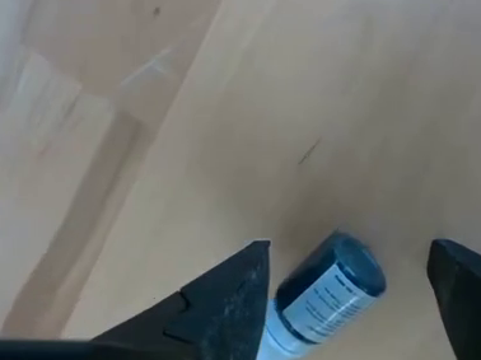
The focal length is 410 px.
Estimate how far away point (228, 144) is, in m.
0.103
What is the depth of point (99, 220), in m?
0.116
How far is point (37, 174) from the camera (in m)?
0.116
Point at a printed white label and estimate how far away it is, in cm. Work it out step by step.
Location: (323, 297)
Endpoints: (309, 286), (345, 324)
Apparent size = √((345 - 309)² + (324 - 286)²) = 52 px
Actual size ≈ 1.3 cm
Distance from the camera = focal length · actual size / apparent size = 410 · 1.3 / 52 = 10.2 cm
